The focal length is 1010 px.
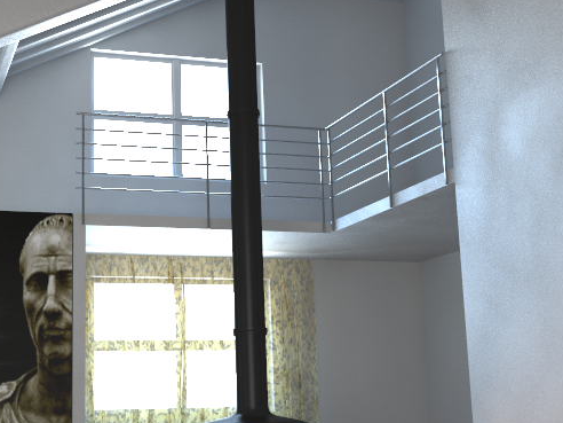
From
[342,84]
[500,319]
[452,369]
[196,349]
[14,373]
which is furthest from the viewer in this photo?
[196,349]

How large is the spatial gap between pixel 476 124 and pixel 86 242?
4.25 m

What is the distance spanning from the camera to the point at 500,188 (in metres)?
7.34

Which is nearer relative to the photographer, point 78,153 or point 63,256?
point 63,256

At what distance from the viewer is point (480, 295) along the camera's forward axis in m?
7.53

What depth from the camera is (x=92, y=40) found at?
1115 centimetres

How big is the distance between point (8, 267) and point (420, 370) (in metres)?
5.29

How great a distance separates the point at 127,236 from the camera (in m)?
9.79

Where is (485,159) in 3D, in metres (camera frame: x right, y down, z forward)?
(1.48, -0.38, 7.53)

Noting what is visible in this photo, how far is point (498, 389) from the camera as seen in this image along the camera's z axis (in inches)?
287

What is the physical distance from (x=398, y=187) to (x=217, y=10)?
119 inches

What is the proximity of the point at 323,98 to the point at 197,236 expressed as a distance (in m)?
3.07

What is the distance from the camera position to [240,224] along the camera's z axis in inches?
291

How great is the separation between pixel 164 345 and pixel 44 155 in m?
5.74

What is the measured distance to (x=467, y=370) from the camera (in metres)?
11.2

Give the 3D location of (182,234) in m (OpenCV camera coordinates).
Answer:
(-0.96, 0.22, 9.77)

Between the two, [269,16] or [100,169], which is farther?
[269,16]

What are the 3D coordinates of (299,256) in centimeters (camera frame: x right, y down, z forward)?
(19, 50, 1143)

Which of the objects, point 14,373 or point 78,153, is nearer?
point 14,373

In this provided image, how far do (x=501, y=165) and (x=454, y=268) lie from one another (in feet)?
14.1

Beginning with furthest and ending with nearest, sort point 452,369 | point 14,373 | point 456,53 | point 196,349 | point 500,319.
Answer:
point 196,349 → point 452,369 → point 14,373 → point 456,53 → point 500,319

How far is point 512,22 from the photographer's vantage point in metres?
7.27

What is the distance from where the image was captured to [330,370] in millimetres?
11552
